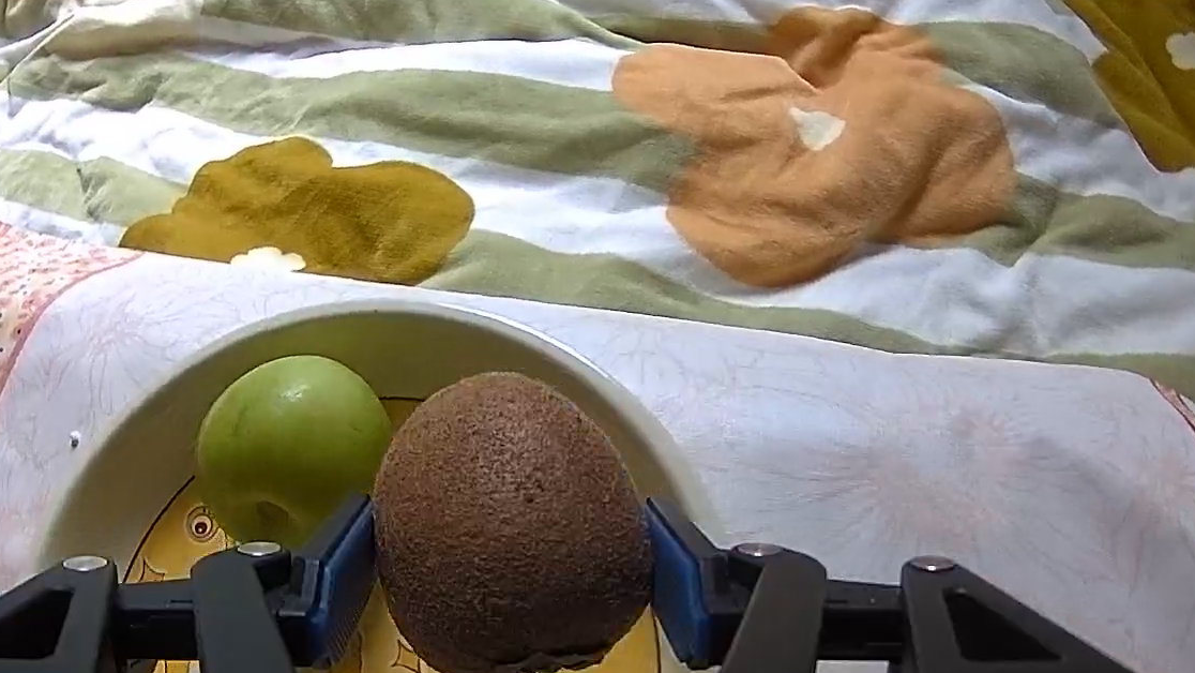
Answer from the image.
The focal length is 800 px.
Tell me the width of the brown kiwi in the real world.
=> Approx. 4.3 centimeters
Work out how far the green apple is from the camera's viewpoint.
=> Approx. 19.0 centimeters
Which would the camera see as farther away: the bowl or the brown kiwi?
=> The bowl
